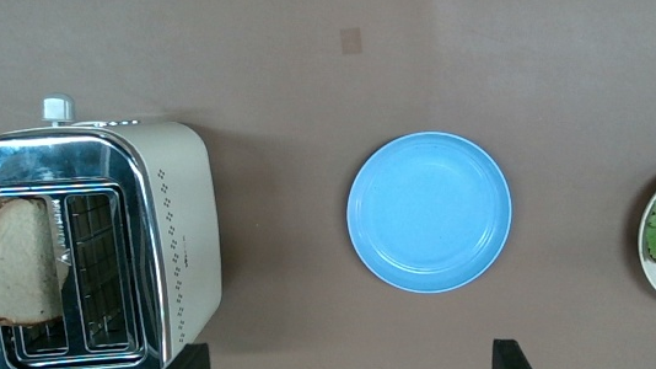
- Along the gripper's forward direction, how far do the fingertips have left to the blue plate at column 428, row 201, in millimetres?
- 423 mm
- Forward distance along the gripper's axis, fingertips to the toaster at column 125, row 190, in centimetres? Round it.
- 23 cm
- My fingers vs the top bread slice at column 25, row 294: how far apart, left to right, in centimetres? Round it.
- 28 cm left
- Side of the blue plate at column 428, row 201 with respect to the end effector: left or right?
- right
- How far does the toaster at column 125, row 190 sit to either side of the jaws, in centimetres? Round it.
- 21 cm left
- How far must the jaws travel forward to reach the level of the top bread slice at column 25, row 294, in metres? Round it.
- 0.22 m
